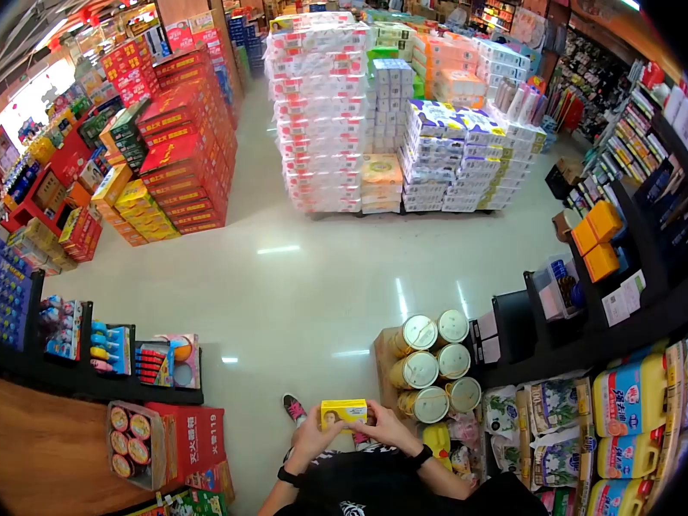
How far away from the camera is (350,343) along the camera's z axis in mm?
1971

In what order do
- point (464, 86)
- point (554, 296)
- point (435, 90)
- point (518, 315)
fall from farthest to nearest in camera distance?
point (435, 90)
point (464, 86)
point (518, 315)
point (554, 296)

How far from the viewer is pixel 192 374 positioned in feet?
3.740

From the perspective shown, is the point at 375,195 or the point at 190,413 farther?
the point at 375,195

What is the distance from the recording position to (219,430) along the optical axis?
1.083m

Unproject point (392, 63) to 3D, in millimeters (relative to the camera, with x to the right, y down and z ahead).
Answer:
(280, -1046, 1125)

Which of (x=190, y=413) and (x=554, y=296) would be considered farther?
(x=190, y=413)

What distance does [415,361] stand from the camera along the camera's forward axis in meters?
0.909

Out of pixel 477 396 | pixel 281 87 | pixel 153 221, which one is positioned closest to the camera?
pixel 477 396

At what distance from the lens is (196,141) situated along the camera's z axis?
52.11 inches

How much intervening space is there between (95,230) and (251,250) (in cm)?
168.9

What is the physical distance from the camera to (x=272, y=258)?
6.353 ft

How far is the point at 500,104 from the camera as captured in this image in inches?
47.61

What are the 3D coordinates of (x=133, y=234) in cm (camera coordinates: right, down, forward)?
(-167.7, -19.9, 161.2)

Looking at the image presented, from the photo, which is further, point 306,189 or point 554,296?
point 306,189

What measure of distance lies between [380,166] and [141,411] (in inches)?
70.52

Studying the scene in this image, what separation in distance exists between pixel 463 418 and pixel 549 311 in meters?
0.783

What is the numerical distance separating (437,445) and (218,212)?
2.003m

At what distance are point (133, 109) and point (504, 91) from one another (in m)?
2.437

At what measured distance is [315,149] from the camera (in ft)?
4.169

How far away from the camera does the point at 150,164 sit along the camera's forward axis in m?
1.228

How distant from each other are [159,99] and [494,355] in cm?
235.8

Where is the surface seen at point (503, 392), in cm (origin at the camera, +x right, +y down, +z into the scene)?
(59.3, 48.3, 74.8)
